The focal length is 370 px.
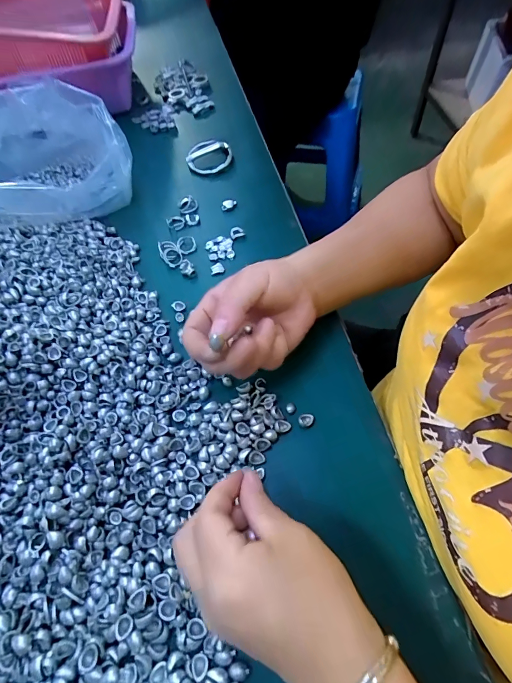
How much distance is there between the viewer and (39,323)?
328 mm

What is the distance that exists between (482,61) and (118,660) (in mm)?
1670

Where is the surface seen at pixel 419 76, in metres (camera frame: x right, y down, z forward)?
(0.569, -0.924, 1.272)

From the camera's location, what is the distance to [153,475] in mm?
277

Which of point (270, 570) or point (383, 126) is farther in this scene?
point (383, 126)

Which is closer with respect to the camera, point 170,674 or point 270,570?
point 270,570

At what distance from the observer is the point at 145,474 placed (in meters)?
0.28

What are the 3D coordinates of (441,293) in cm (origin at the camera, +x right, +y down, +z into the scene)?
(11.4, -3.0, 22.4)

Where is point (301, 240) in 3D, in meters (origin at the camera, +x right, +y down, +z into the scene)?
(0.052, -0.114, 0.416)

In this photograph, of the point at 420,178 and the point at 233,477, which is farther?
the point at 420,178

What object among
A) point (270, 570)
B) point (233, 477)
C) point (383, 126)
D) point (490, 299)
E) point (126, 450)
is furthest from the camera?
point (383, 126)

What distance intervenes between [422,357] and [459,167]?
0.487 ft

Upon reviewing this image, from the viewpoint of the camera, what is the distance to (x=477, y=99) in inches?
48.58

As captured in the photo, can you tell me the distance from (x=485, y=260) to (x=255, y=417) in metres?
0.19

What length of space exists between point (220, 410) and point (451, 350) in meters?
0.17

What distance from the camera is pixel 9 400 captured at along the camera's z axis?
29.8cm

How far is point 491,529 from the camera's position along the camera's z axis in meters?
0.17

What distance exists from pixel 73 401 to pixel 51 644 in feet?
0.52

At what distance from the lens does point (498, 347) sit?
195 millimetres

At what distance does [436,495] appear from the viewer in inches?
8.06

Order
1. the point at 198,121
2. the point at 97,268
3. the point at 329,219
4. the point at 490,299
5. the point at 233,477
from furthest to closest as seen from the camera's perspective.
the point at 329,219
the point at 198,121
the point at 97,268
the point at 233,477
the point at 490,299

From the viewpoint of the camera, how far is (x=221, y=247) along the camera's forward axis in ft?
1.31

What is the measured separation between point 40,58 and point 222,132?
26.6cm
